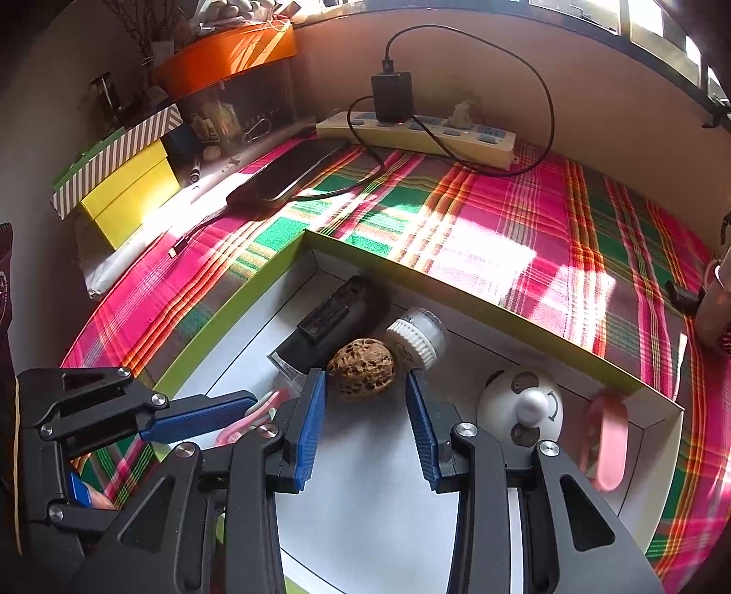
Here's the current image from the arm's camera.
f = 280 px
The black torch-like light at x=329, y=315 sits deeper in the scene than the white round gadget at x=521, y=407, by 3.8 centimetres.
